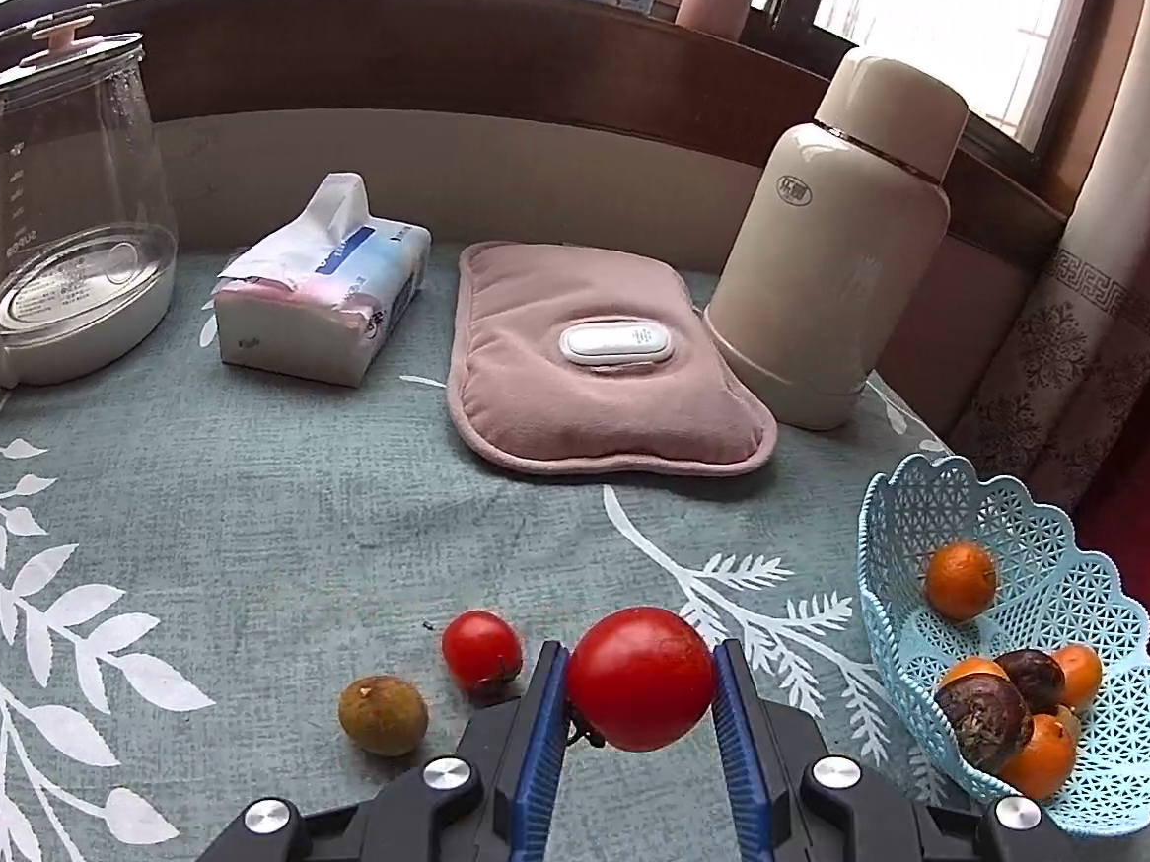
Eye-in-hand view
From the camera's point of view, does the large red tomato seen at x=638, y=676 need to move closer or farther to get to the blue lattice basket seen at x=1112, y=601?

farther

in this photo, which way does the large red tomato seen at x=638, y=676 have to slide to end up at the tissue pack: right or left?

left

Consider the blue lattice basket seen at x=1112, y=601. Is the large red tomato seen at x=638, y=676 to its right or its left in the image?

left

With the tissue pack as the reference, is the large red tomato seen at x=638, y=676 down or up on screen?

down

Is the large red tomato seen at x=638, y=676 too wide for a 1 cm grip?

yes

